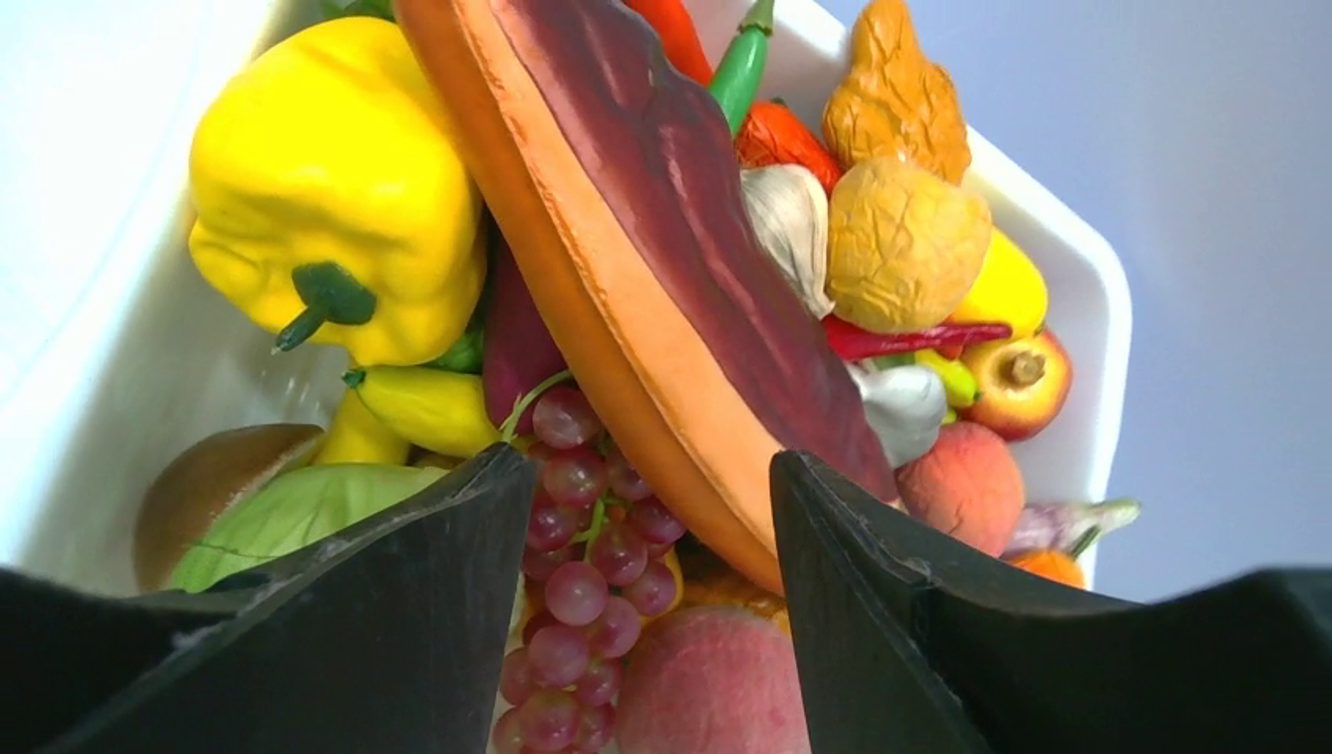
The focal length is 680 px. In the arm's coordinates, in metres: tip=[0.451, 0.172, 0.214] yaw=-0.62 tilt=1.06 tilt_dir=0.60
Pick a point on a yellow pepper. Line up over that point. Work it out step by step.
Yellow pepper: at (335, 236)
Where the gripper would land: (551, 450)
Error right in the image ≈ -0.060 m
Error up in the image ≈ 0.050 m
Image right, in the arm's axes = (cos(yaw), sin(yaw)) = (cos(-0.62), sin(-0.62)) = (0.814, -0.581)
Image up, in the arm's axes = (-sin(yaw), cos(yaw)) = (0.581, 0.814)
Move = error right × image right + error up × image up = -0.060 × (0.814, -0.581) + 0.050 × (0.581, 0.814) = (-0.020, 0.076) m
Target = tip + move = (0.451, 0.172) + (-0.020, 0.076) = (0.431, 0.248) m
Distance to move = √((-0.020)² + 0.076²) = 0.079 m
Lined up to begin with (within 0.02 m)? 0.079 ≥ 0.02, so no
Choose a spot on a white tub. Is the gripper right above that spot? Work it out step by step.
White tub: at (154, 373)
Where the gripper would land: (551, 450)
Error right in the image ≈ -0.098 m
Error up in the image ≈ 0.021 m
Image right, in the arm's axes = (cos(yaw), sin(yaw)) = (cos(-0.62), sin(-0.62)) = (0.814, -0.581)
Image up, in the arm's axes = (-sin(yaw), cos(yaw)) = (0.581, 0.814)
Move = error right × image right + error up × image up = -0.098 × (0.814, -0.581) + 0.021 × (0.581, 0.814) = (-0.068, 0.074) m
Target = tip + move = (0.451, 0.172) + (-0.068, 0.074) = (0.383, 0.246) m
Distance to move = √((-0.068)² + 0.074²) = 0.100 m
Lined up (within 0.02 m)? 0.100 ≥ 0.02, so no
